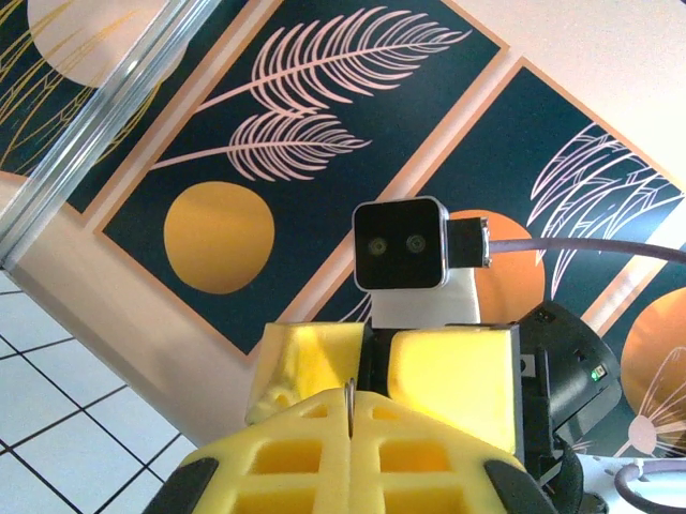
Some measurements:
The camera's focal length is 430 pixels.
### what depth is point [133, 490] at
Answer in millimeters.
445 mm

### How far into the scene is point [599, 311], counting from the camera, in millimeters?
631 mm

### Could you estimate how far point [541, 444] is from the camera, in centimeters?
15.5 cm

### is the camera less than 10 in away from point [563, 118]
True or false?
False

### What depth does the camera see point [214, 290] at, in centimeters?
66.6 cm

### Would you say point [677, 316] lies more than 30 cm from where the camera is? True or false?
True

